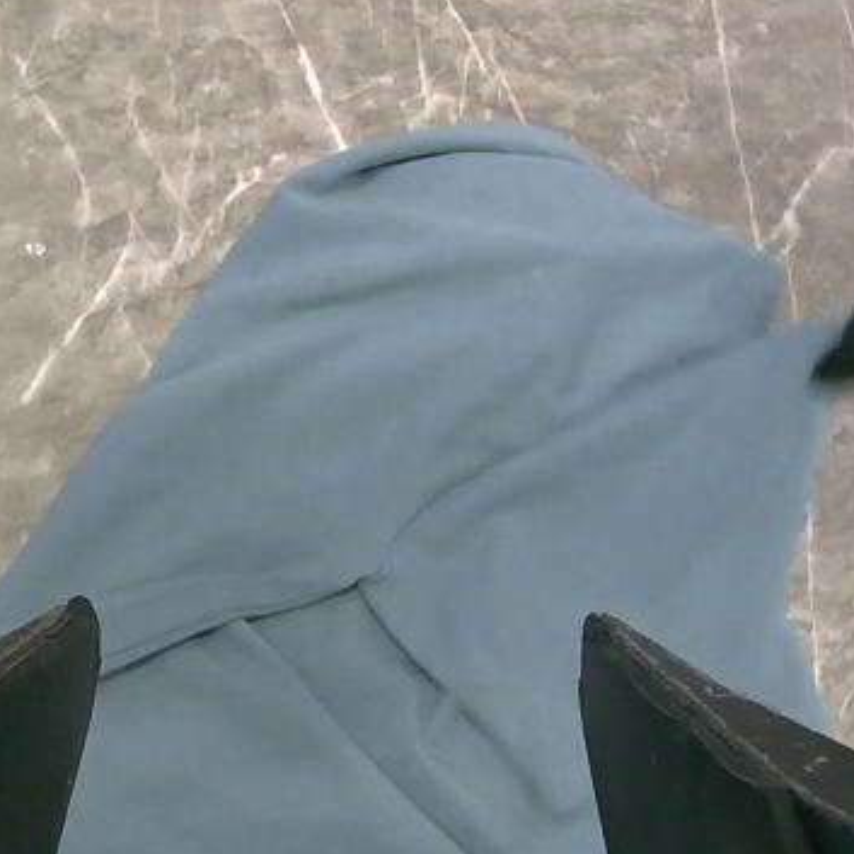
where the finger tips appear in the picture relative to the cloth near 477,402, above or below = below
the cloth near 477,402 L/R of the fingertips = right
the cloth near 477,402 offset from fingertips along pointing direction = 22.5 cm
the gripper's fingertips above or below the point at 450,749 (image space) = above
